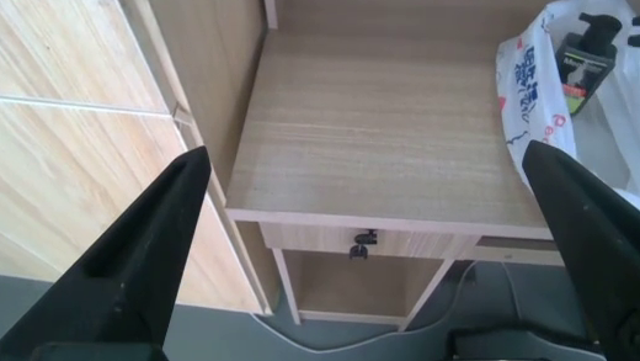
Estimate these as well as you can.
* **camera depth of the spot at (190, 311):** 1.116 m
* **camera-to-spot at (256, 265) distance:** 0.801 m
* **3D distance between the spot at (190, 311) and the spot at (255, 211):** 0.770 m
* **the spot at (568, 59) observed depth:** 0.494 m
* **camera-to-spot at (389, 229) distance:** 0.522 m
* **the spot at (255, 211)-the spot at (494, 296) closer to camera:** the spot at (255, 211)
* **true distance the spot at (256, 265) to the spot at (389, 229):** 0.365 m
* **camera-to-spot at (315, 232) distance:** 0.530 m
